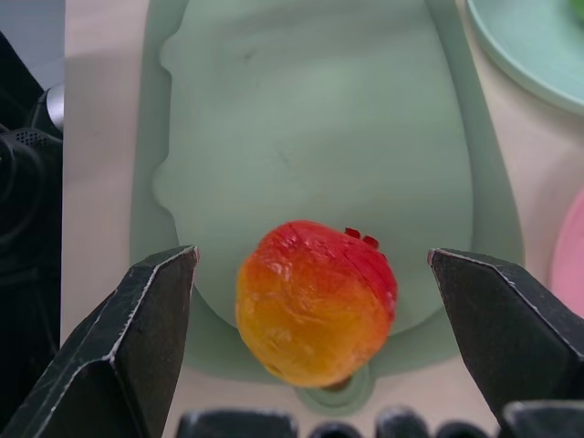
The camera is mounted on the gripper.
Query: am i right that the apple at pixel <315, 301> is further from camera than pixel <46, 148>
Result: No.
Query: I want the one farther from the camera, pixel <501, 278> or pixel <146, 206>.
Result: pixel <146, 206>
Query: Camera-to-pixel <53, 115> range? Answer in mm.
Result: 360
Query: Distance between pixel <46, 148> and the apple at pixel <315, 301> please
Answer in mm.
Result: 296
Query: Camera-to-pixel <525, 103> range? Answer in mm.
Result: 208
Query: If I'm looking through this camera, how far away is pixel <345, 375>? Answer in mm.
Result: 137
Query: Give an estimate of the distance between pixel <345, 375> and pixel <53, 115>. Answer in mm.
Result: 380
